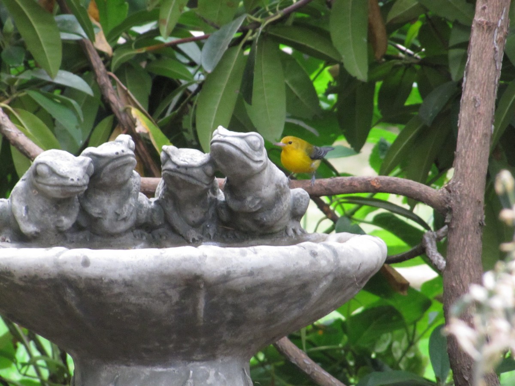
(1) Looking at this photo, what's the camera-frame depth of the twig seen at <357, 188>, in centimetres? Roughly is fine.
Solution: Roughly 168 cm.
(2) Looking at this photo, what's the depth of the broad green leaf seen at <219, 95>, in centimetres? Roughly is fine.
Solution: Roughly 186 cm.
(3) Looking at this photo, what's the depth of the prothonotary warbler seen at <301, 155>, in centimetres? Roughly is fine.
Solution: Roughly 207 cm.
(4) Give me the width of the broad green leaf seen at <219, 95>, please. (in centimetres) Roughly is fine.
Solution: My estimate is 7 cm.
